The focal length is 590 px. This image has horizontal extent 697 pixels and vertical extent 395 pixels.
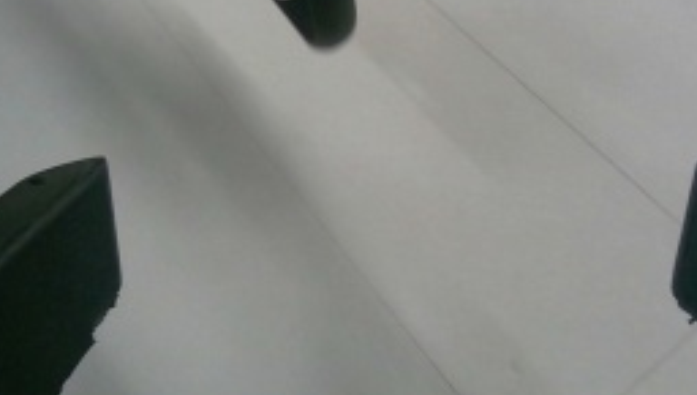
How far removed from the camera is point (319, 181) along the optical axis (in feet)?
0.675

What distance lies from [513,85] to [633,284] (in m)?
0.081

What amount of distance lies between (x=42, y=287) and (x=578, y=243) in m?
0.165

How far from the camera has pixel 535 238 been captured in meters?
0.195

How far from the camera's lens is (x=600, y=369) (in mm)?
178

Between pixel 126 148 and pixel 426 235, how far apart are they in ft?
0.367

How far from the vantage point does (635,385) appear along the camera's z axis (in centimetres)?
17.6

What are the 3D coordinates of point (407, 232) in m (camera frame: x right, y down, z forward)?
(0.019, 0.011, 0.197)

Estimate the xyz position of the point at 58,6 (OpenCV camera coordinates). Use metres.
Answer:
(-0.124, -0.081, 0.244)

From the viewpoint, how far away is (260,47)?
9.10 inches

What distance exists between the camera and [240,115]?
0.218 metres

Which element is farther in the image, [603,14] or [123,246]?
[603,14]

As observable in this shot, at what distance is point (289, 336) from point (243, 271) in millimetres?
26

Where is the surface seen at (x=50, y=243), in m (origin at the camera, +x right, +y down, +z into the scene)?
(-0.037, 0.006, 0.074)

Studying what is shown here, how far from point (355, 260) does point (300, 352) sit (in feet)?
0.109

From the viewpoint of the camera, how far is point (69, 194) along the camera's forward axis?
79mm

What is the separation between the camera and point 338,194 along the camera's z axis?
204mm

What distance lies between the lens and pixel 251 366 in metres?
0.182

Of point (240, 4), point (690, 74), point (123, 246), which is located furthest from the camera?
point (240, 4)

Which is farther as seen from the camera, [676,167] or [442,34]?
[442,34]

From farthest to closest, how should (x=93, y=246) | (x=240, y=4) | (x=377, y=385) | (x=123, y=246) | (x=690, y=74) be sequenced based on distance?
(x=240, y=4) > (x=690, y=74) > (x=123, y=246) > (x=377, y=385) > (x=93, y=246)

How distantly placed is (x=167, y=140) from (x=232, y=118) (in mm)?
25

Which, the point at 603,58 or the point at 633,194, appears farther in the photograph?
the point at 603,58
